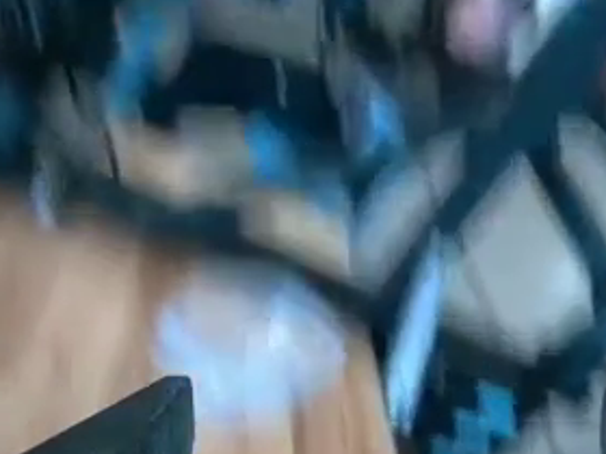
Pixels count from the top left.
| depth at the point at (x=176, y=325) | 0.51 meters. |
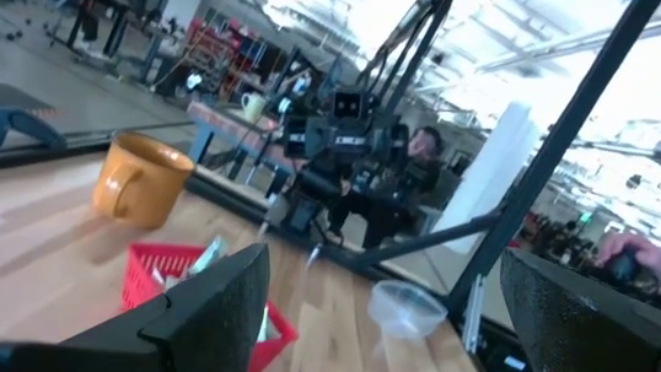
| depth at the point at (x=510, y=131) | 3.60 meters. |
